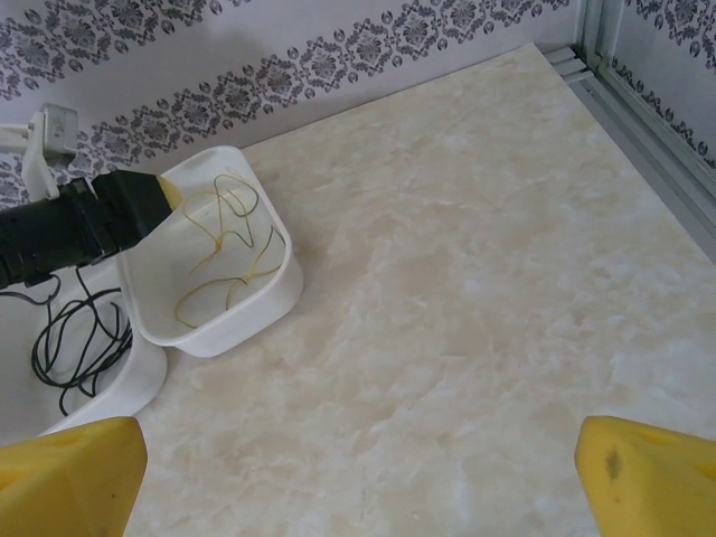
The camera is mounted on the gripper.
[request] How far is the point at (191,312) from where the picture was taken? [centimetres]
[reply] 47.6 centimetres
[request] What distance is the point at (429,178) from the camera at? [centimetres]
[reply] 49.2 centimetres
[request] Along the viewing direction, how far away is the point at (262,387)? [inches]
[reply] 16.1 inches
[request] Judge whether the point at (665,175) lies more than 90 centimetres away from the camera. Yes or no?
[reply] No
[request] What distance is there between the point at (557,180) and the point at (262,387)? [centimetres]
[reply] 35.4 centimetres
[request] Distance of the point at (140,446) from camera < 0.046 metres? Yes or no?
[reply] No
